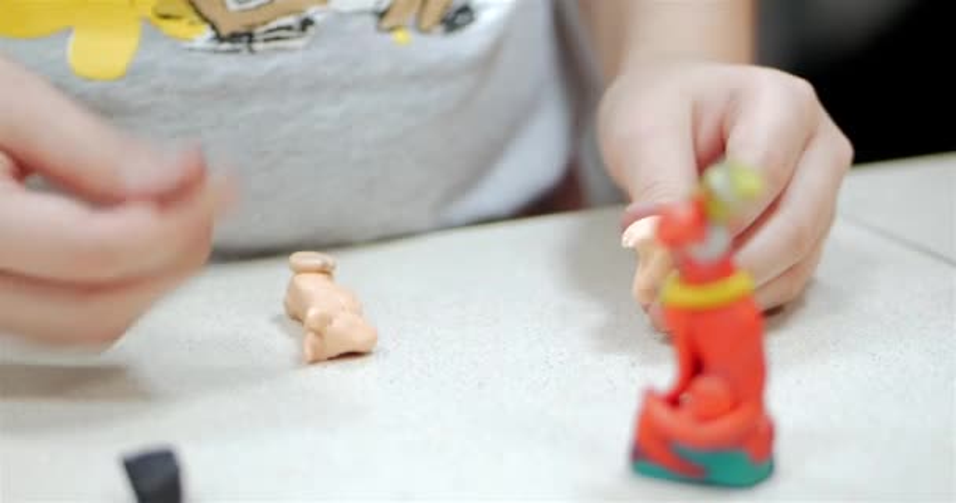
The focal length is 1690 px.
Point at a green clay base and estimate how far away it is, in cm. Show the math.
Position in the image: (713, 469)
Endpoints: (632, 466), (772, 470)
Span in pixels = √((772 − 632)² + (470 − 466)²) = 140 px
Actual span ≈ 3.7 cm
Depth = focal length × actual span ÷ span in pixels = 1690 × 3.7 ÷ 140 = 44.7 cm
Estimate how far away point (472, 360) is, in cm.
53.0
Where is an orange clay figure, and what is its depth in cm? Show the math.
Position in the image: (708, 346)
Endpoints: (708, 481), (711, 167)
Span in pixels = √((711 − 708)² + (481 − 167)²) = 314 px
Actual span ≈ 8.2 cm
Depth = focal length × actual span ÷ span in pixels = 1690 × 8.2 ÷ 314 = 44.1 cm
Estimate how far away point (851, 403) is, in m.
0.49
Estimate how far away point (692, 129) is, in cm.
58.1
